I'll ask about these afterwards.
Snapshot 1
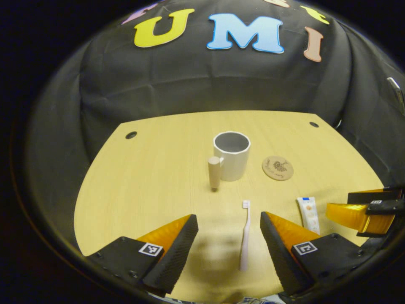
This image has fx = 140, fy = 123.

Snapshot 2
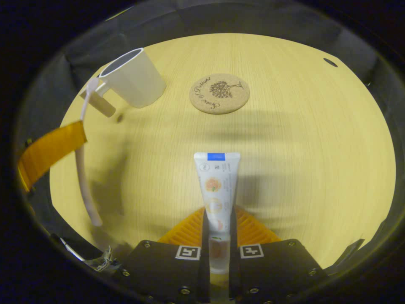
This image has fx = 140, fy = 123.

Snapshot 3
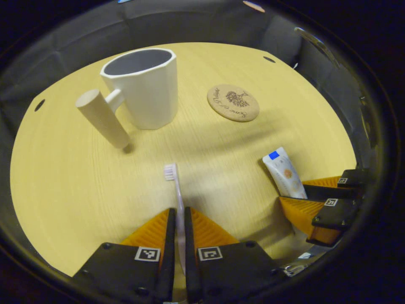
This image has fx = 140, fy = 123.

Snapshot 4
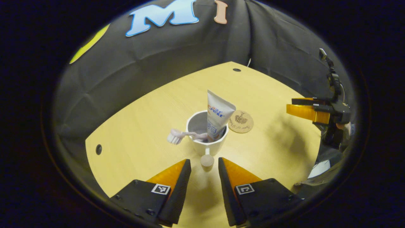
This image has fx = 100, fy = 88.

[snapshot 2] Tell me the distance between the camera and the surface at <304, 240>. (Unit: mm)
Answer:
97
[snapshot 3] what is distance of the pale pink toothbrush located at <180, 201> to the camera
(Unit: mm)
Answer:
142
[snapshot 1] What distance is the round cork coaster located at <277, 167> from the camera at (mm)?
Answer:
338
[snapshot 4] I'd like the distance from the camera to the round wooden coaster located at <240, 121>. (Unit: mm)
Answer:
321
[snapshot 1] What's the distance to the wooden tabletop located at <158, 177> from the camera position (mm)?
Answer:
363
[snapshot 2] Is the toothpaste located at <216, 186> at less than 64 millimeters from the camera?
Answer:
no
